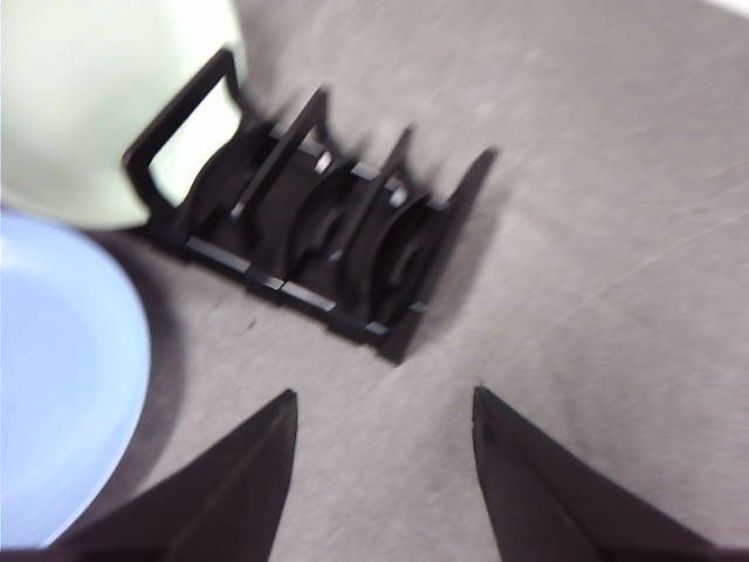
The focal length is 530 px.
- I need to center on the blue plate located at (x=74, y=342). Shift left or right? Use a full sentence.
- Relative to my fingers, the blue plate is on my left.
- By how much should the gripper move forward to bring its tips level with the blue plate? Use a full sentence.
- Along the gripper's pointing direction, the blue plate lies ahead of the fingertips by 162 millimetres.
